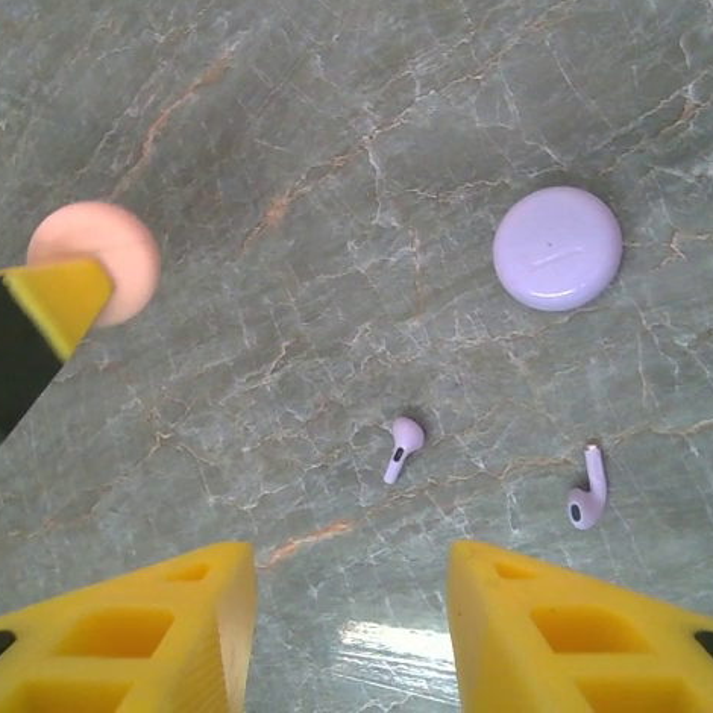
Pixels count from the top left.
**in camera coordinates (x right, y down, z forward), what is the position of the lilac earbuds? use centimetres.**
2.4, 4.5, 26.6

